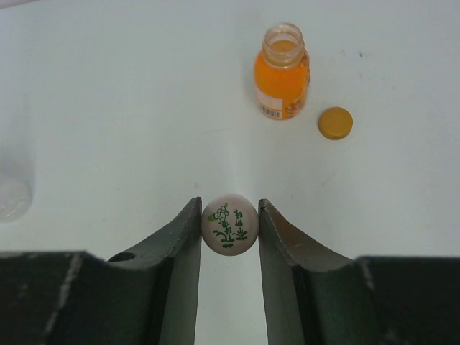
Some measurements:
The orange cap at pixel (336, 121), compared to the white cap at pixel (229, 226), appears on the right side in the image.
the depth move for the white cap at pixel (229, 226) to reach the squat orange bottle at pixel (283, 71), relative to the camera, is farther
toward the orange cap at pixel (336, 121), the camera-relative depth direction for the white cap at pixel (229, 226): farther
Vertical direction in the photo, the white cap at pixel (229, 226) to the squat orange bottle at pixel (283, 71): up.
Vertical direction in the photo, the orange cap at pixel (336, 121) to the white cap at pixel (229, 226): down.
